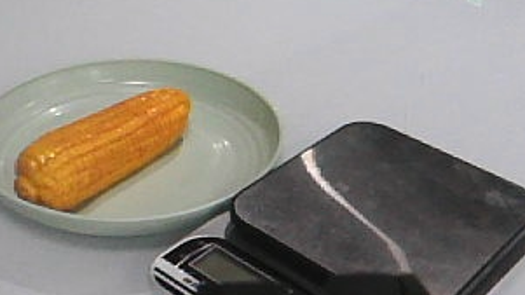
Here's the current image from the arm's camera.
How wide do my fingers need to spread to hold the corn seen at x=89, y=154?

~4.4 centimetres

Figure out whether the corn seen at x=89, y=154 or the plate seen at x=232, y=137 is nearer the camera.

The corn

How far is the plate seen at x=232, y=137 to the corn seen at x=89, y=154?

~11.6 centimetres

